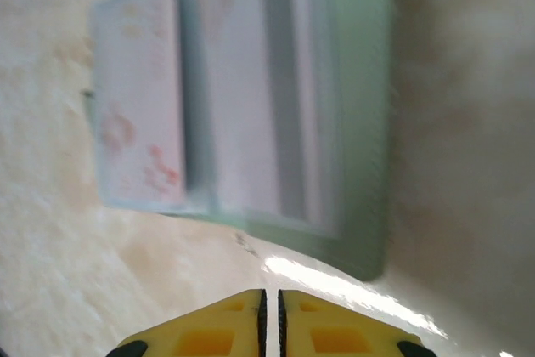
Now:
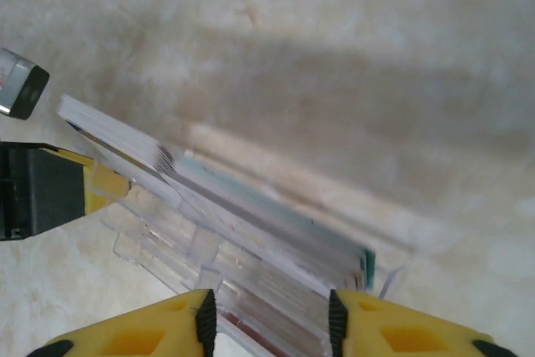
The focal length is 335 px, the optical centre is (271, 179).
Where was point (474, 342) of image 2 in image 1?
on the gripper
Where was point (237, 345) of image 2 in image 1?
out of view
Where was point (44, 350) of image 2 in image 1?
on the gripper
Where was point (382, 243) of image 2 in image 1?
out of view
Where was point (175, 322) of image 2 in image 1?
on the gripper
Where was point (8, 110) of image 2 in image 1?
out of view
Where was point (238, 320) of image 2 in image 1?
out of view
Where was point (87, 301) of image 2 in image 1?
[45, 26]
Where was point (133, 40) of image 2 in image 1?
out of view
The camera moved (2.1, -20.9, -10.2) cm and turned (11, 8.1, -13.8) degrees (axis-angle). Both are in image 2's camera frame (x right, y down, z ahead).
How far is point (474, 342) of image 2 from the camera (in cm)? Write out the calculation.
Match in image 1: it moves with the camera, so can't triangulate
Depth ≈ 6.2 cm
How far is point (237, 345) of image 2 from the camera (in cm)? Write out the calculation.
Match in image 1: out of view, so can't triangulate
Depth ≈ 24.1 cm
